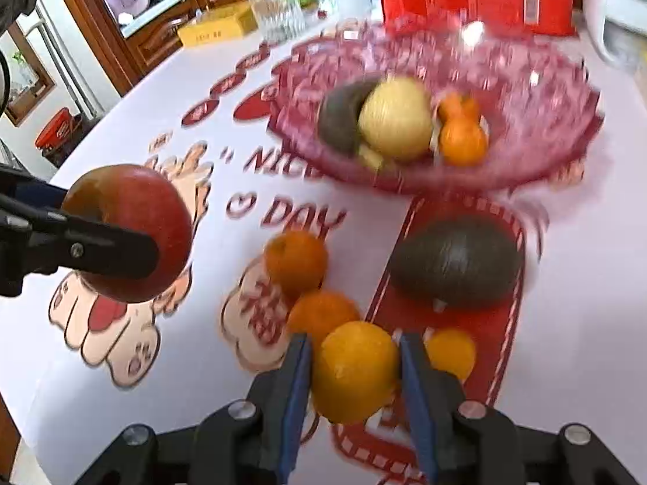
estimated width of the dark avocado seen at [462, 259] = 0.05 m
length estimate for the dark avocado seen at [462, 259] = 0.08 m
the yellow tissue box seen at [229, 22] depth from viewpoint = 0.55 m
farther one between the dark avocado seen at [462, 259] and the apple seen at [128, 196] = The dark avocado
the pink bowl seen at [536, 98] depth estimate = 0.28 m
